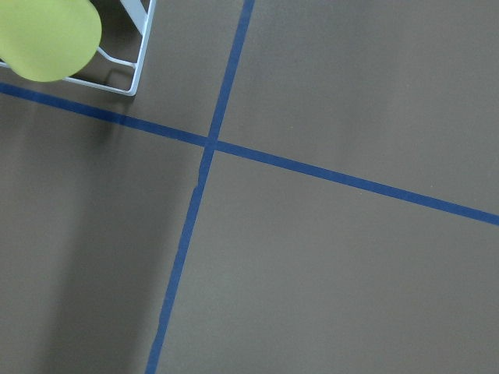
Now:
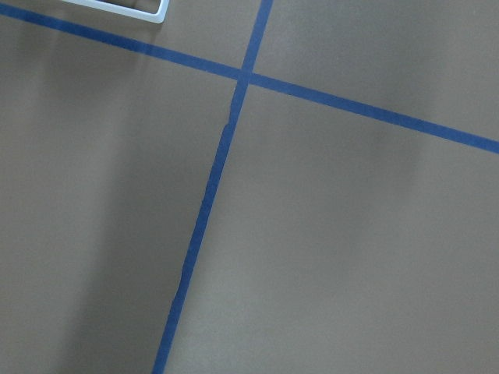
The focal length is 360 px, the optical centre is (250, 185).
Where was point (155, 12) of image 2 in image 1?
[128, 89]
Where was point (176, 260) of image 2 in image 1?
[154, 308]
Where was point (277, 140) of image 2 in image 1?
[241, 199]
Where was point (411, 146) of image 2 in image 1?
[355, 201]
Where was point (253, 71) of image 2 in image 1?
[218, 139]
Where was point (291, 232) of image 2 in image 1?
[255, 279]
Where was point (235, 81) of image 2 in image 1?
[203, 148]
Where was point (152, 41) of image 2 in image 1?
[125, 112]
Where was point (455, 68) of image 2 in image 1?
[392, 134]
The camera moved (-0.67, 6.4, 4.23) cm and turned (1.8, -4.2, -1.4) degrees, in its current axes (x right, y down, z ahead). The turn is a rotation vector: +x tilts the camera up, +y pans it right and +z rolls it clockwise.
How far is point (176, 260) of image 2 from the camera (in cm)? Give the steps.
Match in image 1: (154, 308)
Lens distortion: small
Without the rotation = (154, 308) rotated by (-1.8, 4.2, 1.4) degrees = (178, 316)
Disparity in y = 316 - 260 = 56 px
Pixels from centre = 316 - 185 = 131 px
Depth = (focal length · move down - pixels from centre · move ahead) / disparity = (360 · 6.4 - 131 · 4.23) / 56 = (2304 - 554.13) / 56 = 1749.87 / 56 = 31.2 cm
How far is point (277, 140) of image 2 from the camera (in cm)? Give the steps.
Match in image 1: (241, 199)
Lens distortion: small
Without the rotation = (241, 199) rotated by (-1.8, 4.2, 1.4) degrees = (267, 210)
Disparity in y = 210 - 140 = 70 px
Pixels from centre = 210 - 185 = 25 px
Depth = (focal length · move down - pixels from centre · move ahead) / disparity = (360 · 6.4 - 25 · 4.23) / 70 = (2304 - 105.75) / 70 = 2198.25 / 70 = 31.4 cm
